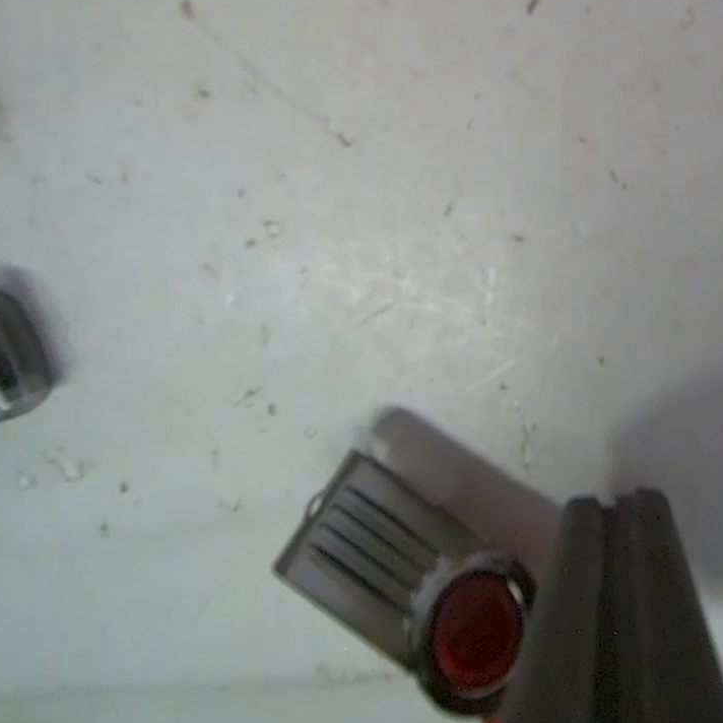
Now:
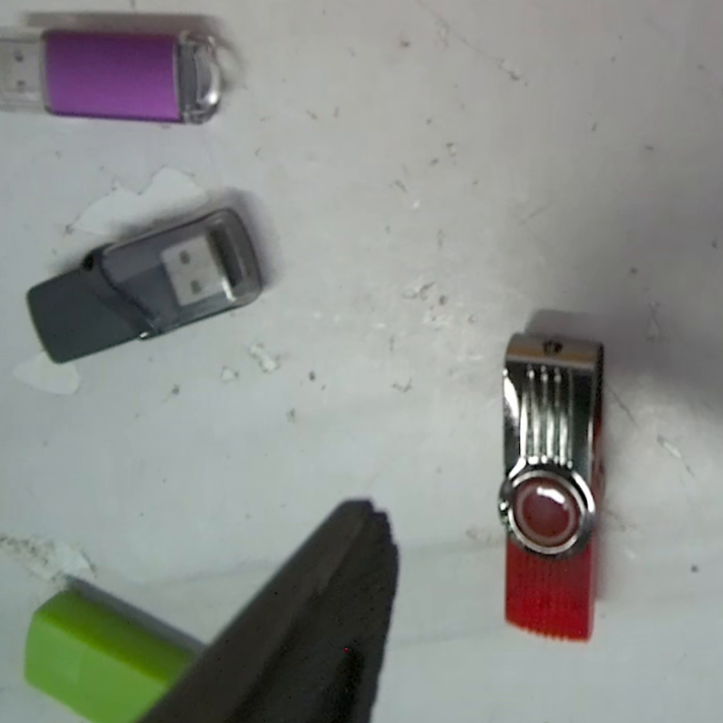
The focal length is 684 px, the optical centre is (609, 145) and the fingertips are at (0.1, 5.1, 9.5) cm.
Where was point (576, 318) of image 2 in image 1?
[435, 439]
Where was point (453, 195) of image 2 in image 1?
[276, 285]
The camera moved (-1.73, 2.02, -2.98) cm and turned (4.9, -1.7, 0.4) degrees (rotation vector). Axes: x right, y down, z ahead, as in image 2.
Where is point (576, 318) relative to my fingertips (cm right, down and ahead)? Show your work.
In image 1: (435, 439)
Lens distortion: small
With the camera's turn undone = (435, 439) rotated by (-4.9, 1.7, -0.4) degrees = (452, 510)
Disparity in y = 510 − 318 = 192 px
Pixels from centre = 510 − 145 = 365 px
Depth = (focal length × move down − pixels from centre × move ahead) / disparity = (684 × 2.02 − 365 × (-2.98)) / 192 = (1381.68 − (-1087.7)) / 192 = 2469.38 / 192 = 12.9 cm
Right of the camera ≈ -0.6 cm
Down from the camera ≈ 3.0 cm
From the fingertips = (right, down, depth) − fingertips = (-0.6, 3.0, 12.9) − (0.1, 5.1, 9.5) = (-0.7, -2.1, 3.4) cm
Is that point where the fingertips would close? no
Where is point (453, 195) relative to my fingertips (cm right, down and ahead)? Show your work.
In image 1: (276, 285)
Lens distortion: small
With the camera's turn undone = (276, 285) rotated by (-4.9, 1.7, -0.4) degrees = (295, 347)
Disparity in x = 295 − 453 = -158 px
Pixels from centre = 295 − 609 = -314 px
Depth = (focal length × move right − pixels from centre × move ahead) / disparity = (684 × (-1.73) − (-314) × (-2.98)) / (-158) = (-1183.32 − 935.72) / (-158) = -2119.04 / (-158) = 13.4 cm
Right of the camera = (x − centre x) × depth / focal length = (453 − 609) × 13.4 / 684 = -3.1 cm
Down from the camera = (y − centre y) × depth / focal length = (195 − 145) × 13.4 / 684 = 1.0 cm
From the fingertips = (right, down, depth) − fingertips = (-3.1, 1.0, 13.4) − (0.1, 5.1, 9.5) = (-3.2, -4.1, 3.9) cm
Is that point where the fingertips would close? no
